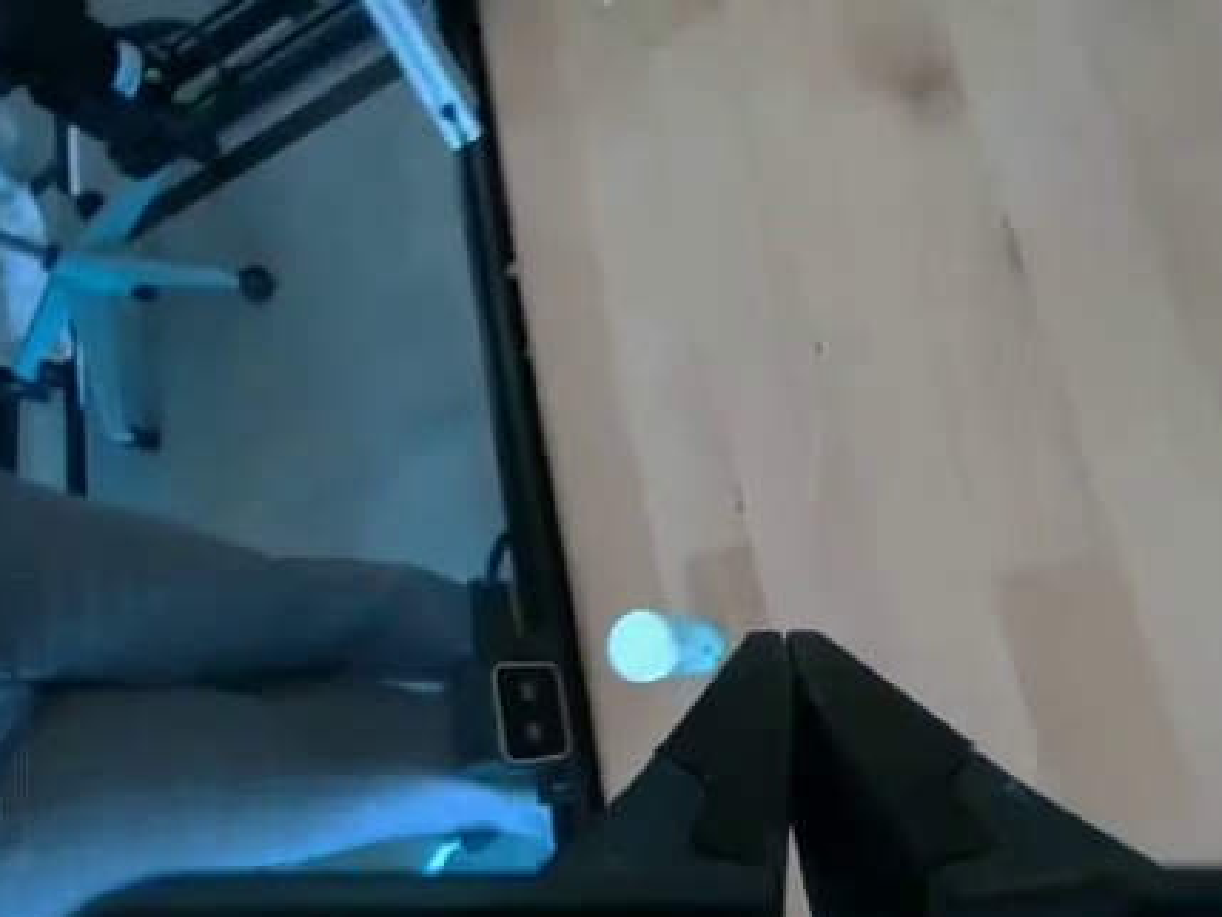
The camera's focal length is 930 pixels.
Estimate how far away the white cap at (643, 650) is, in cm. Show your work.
Real size ≈ 2.7 cm
Edges: (643, 610), (643, 682)
Apparent size = 682 - 610 = 72 px
Depth = focal length * real size / apparent size = 930 * 2.7 / 72 = 34.9 cm
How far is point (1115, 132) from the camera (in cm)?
36.3
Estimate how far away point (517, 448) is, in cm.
46.4
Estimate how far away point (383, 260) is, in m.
1.68
